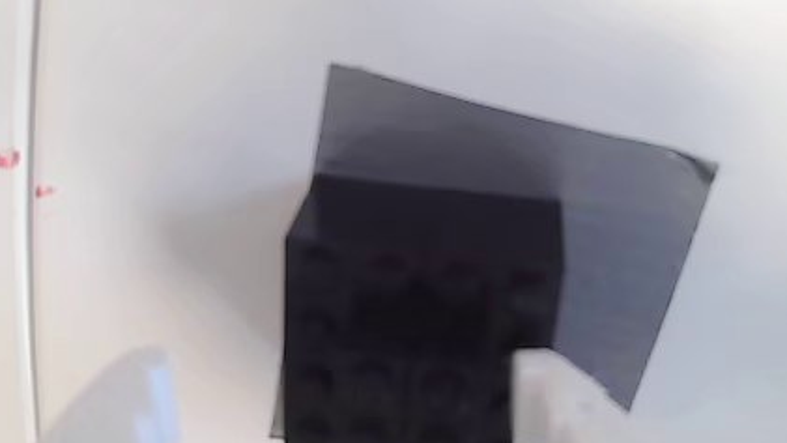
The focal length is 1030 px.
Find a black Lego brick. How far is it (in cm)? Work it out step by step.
Position in the image: (417, 286)
Opposite edges: (284, 315), (550, 344)
Apparent span = √((550 − 284)² + (344 − 315)²) = 268 px
True span ≈ 3.1 cm
Distance = focal length × true span / apparent span = 1030 × 3.1 / 268 = 11.9 cm
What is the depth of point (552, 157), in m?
0.130
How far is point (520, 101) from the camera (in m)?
0.128
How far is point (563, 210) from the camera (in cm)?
13.3
